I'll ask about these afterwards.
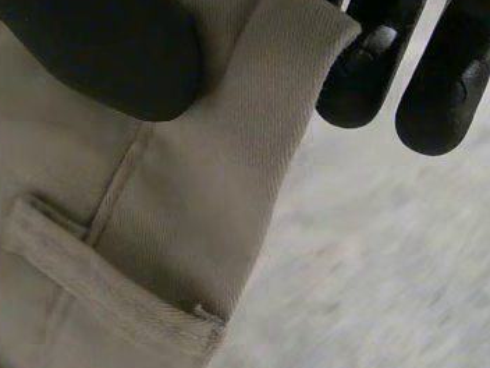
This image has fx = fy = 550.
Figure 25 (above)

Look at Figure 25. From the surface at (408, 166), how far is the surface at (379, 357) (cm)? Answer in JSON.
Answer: {"answer_cm": 21.8}
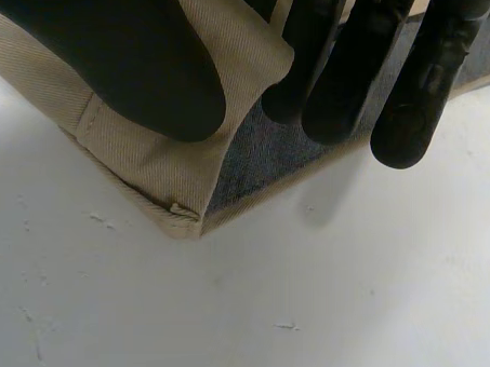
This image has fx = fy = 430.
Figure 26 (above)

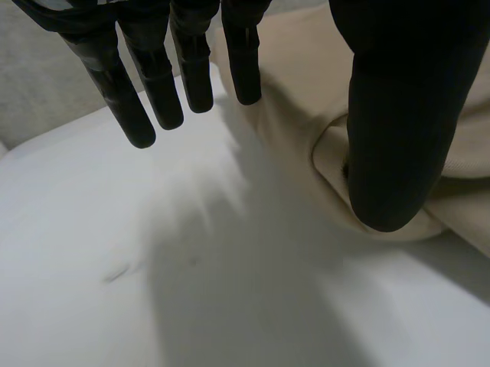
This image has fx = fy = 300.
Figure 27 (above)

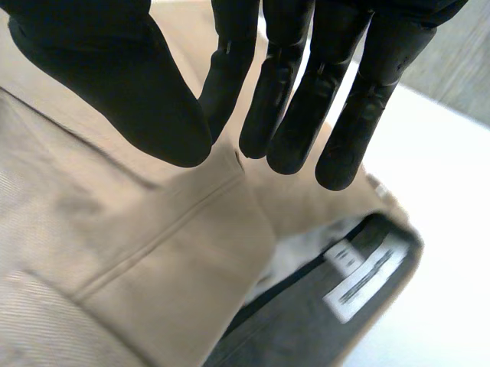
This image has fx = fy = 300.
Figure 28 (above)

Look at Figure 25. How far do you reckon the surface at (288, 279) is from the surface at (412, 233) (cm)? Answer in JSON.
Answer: {"answer_cm": 14.6}
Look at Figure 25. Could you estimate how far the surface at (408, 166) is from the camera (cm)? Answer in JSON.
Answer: {"answer_cm": 63.5}
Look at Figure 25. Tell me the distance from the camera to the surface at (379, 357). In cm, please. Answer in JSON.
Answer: {"answer_cm": 54.3}
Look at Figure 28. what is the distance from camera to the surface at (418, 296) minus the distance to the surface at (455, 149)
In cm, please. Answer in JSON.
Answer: {"answer_cm": -13.4}
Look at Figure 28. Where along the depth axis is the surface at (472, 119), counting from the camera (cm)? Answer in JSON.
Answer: {"answer_cm": 50.7}
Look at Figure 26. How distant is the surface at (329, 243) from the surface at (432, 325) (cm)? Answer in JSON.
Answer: {"answer_cm": 5.0}
